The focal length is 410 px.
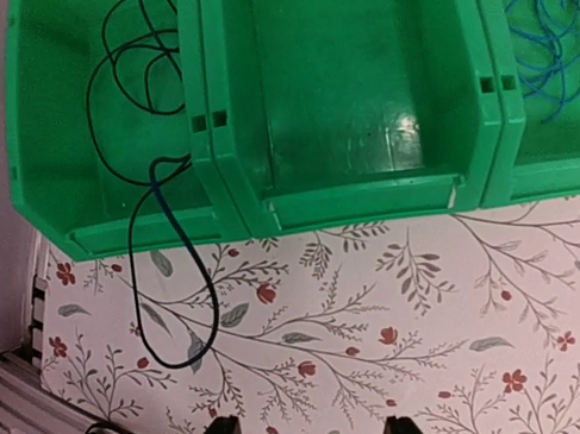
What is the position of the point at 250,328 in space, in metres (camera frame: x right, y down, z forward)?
(-0.026, 0.072, 0.254)

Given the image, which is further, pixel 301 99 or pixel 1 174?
pixel 1 174

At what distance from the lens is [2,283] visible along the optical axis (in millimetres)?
308

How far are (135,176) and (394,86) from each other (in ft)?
0.570

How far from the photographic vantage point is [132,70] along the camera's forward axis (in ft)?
0.818

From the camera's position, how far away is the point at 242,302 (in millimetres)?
253

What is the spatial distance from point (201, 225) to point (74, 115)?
118 millimetres

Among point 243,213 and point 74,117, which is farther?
point 74,117

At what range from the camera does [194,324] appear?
0.850 feet

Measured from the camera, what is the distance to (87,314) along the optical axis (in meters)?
0.271

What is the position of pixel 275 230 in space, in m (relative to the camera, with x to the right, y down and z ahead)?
(-0.007, 0.007, 0.209)

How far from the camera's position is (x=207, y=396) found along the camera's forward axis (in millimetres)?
262

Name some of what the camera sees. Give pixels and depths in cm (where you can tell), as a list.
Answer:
- blue cable (548, 33)
- bin (340, 194): 19.4 cm

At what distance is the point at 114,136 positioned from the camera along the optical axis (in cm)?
25.4

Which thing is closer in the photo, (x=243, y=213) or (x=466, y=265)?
(x=243, y=213)

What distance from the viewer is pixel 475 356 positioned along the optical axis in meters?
0.235

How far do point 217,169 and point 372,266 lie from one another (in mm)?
118

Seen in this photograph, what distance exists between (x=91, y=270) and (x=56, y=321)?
0.060 m
